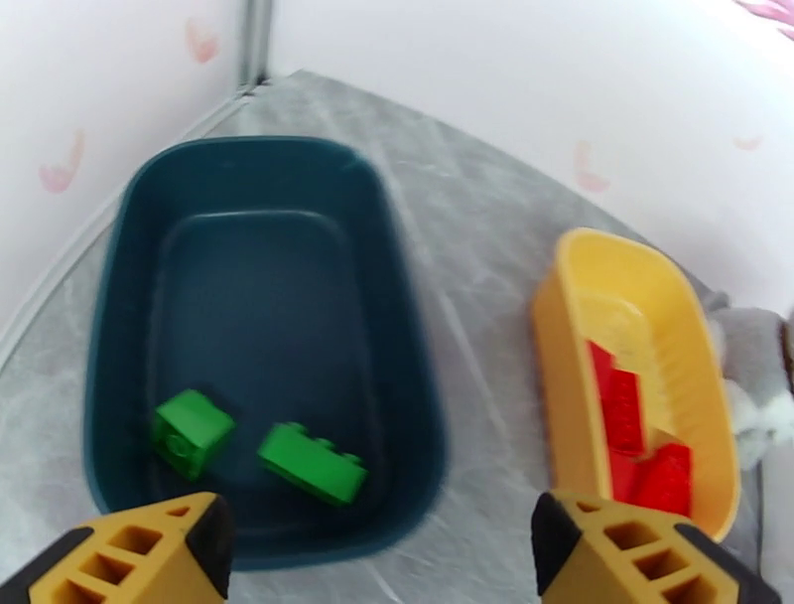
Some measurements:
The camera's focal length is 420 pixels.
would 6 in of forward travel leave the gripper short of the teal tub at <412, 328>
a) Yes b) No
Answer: b) No
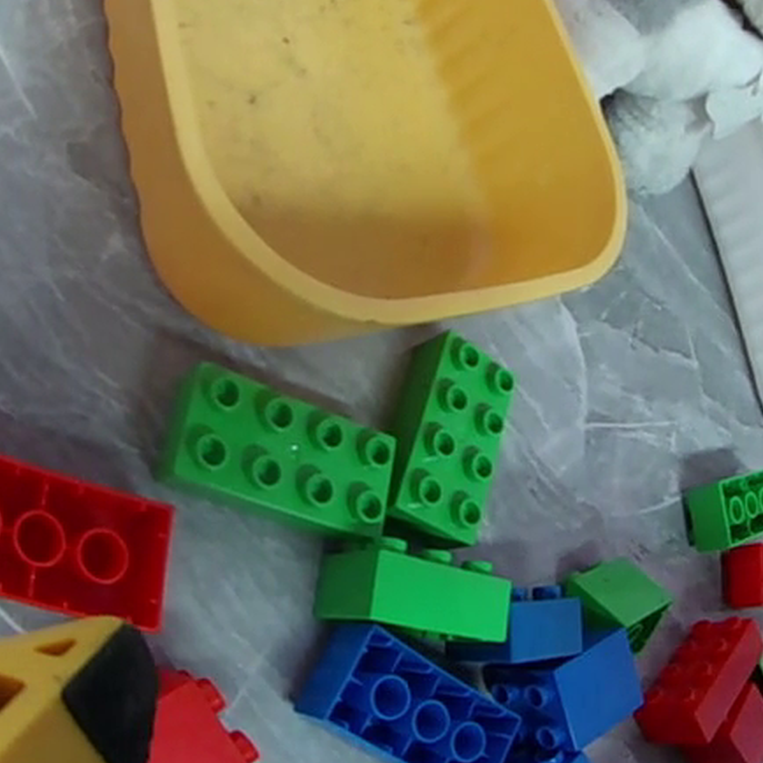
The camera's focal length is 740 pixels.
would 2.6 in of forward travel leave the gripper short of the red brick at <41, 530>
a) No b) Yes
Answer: a) No
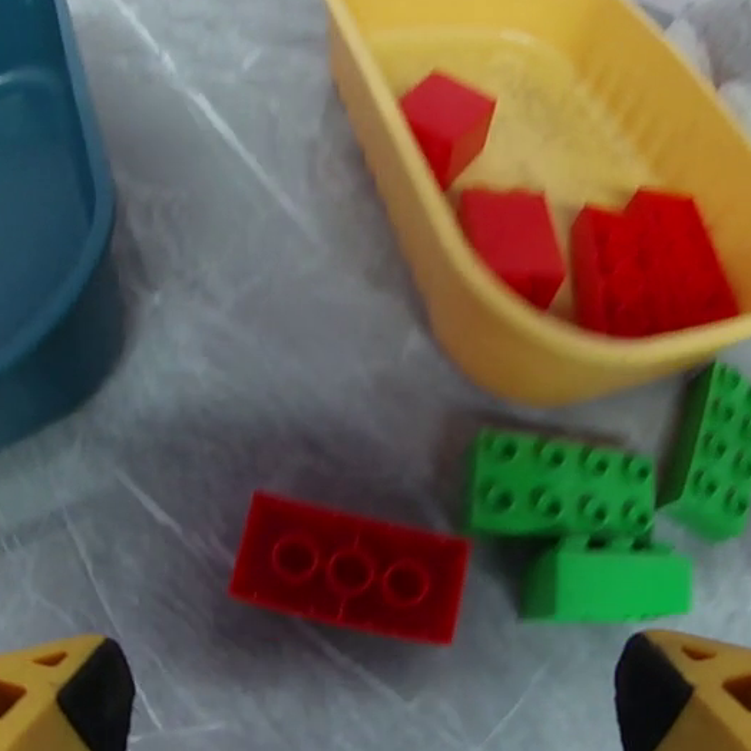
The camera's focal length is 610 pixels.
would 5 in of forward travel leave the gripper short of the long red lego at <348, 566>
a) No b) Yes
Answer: a) No
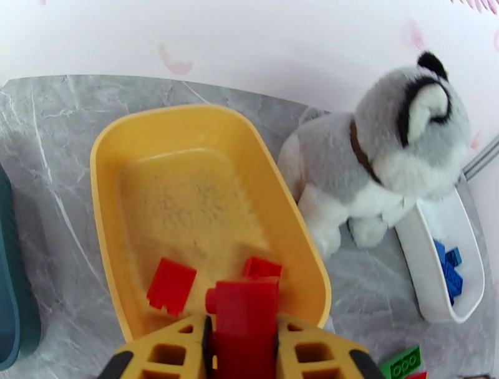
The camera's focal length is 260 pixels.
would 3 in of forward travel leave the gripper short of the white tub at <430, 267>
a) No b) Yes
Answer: b) Yes
